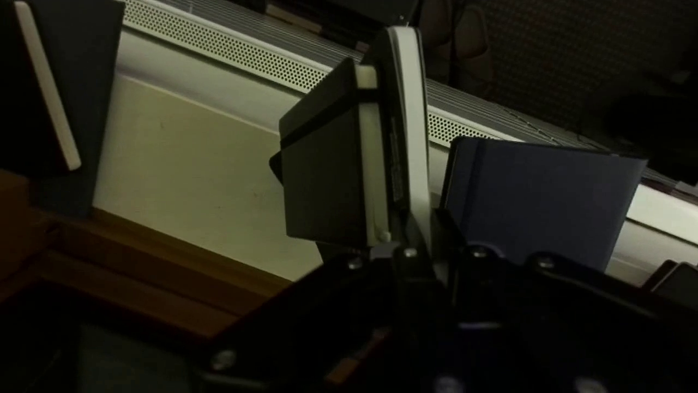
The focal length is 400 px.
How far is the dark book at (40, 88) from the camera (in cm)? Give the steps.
Real size ~ 12.4 cm
Edge pixels: (40, 31), (40, 176)
Size in the image = 176 - 31 = 145 px
Distance from the camera = focal length * real size / size in the image = 400 * 12.4 / 145 = 34.2 cm
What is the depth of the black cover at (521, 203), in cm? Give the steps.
Real size ~ 14.6 cm
Edge pixels: (442, 194), (625, 215)
Size in the image = sqrt((625 - 442)**2 + (215 - 194)**2) = 184 px
Distance from the camera = focal length * real size / size in the image = 400 * 14.6 / 184 = 31.7 cm
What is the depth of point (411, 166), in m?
0.16
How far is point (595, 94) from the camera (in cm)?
129.0
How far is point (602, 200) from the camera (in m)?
0.31
